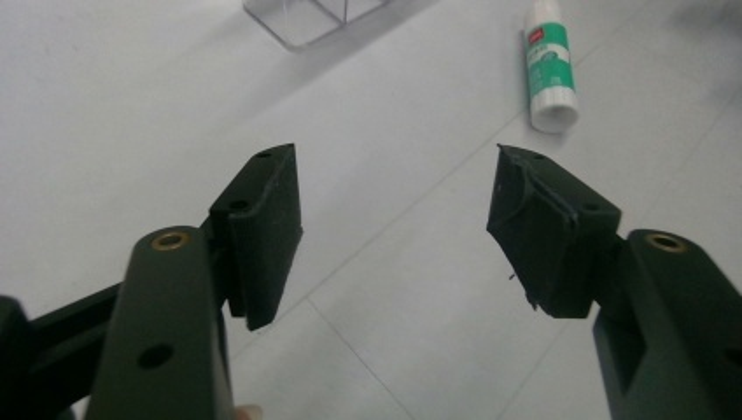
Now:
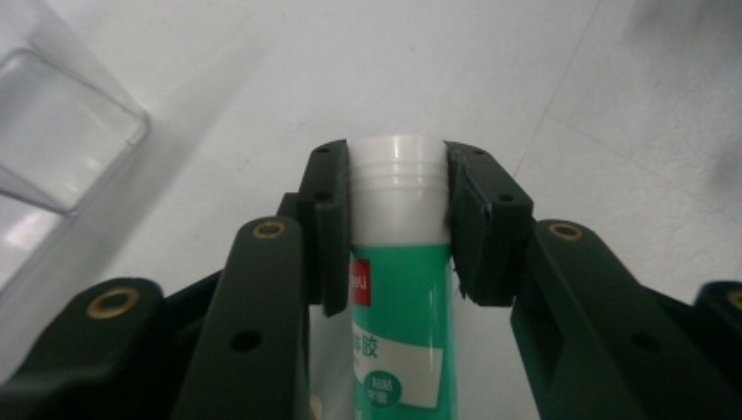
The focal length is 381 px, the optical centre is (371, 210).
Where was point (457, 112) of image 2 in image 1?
[570, 18]
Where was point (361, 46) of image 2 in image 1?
out of view
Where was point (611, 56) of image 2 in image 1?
[658, 20]
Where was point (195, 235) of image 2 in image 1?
[439, 24]
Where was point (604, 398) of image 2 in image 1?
on the gripper
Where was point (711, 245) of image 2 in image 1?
[704, 104]
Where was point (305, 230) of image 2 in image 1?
on the gripper
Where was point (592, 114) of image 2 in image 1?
[642, 38]
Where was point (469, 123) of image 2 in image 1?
[575, 23]
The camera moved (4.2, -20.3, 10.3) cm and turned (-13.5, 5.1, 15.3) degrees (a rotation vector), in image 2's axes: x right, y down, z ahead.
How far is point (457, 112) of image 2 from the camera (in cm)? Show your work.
Match in image 1: (570, 18)
Lens distortion: small
With the camera's turn undone = (570, 18) rotated by (13.5, -5.1, -15.3) degrees = (483, -152)
Disparity in y = -152 - 112 = -264 px
Pixels from centre = -152 - 210 = -362 px
Depth = (focal length × move down - pixels from centre × move ahead) / disparity = (381 × (-20.3) - (-362) × 10.3) / (-264) = (-7734.3 - (-3728.6)) / (-264) = -4005.7 / (-264) = 15.2 cm
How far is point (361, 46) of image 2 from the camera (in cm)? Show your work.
Match in image 1: out of view, so can't triangulate
Depth by eye ≈ 15.3 cm
